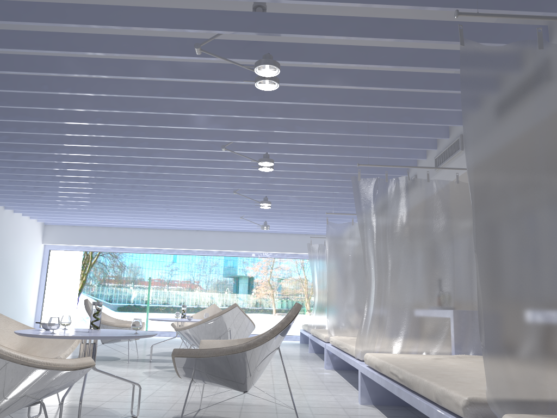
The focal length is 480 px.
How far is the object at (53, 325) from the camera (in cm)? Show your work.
Opposite edges: (53, 316), (53, 333)
Real size ≈ 9.1 cm
Size in the image = 333 − 316 = 17 px
Distance from the camera = focal length × real size / size in the image = 480 × 9.1 / 17 = 256.9 cm
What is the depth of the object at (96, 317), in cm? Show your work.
Opposite edges: (97, 301), (93, 329)
Real size ≈ 17.5 cm
Size in the image = √((97 − 93)² + (329 − 301)²) = 28 px
Distance from the camera = focal length × real size / size in the image = 480 × 17.5 / 28 = 300.0 cm
